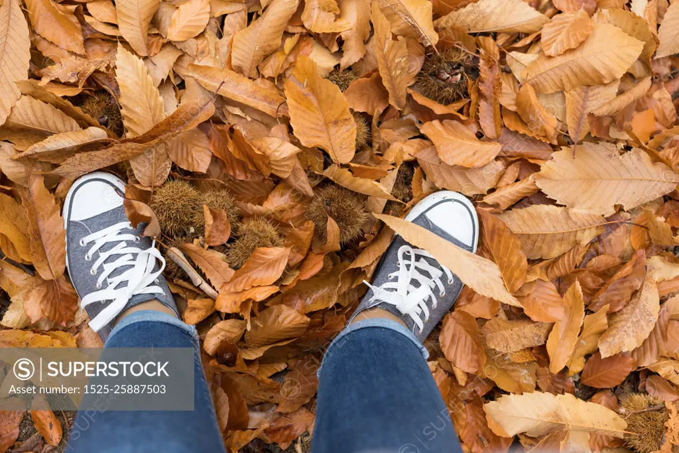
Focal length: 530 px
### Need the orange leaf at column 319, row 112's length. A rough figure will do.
Maybe 5 inches.

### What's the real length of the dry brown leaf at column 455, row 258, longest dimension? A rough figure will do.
7 inches, roughly.

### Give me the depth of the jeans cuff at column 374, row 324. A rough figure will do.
Roughly 22 inches from the viewpoint.

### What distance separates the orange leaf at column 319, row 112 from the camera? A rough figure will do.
23 inches from the camera.

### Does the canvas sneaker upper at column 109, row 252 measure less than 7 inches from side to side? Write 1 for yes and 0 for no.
1

